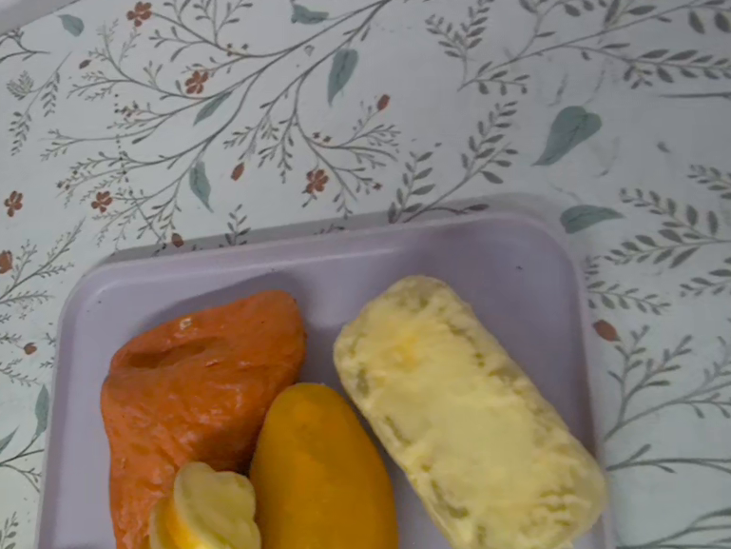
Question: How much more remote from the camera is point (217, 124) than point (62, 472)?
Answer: approximately 2 inches

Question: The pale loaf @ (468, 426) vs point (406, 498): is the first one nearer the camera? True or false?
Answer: true

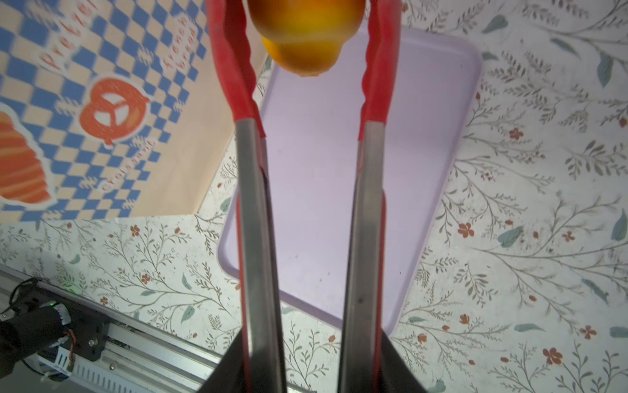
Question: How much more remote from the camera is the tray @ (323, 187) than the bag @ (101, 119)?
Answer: approximately 5 inches

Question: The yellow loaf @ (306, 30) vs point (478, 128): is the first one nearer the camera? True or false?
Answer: true

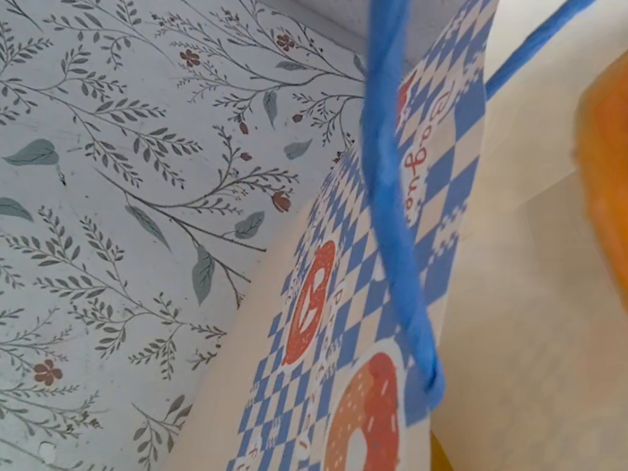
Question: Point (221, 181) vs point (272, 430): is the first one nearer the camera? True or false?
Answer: false

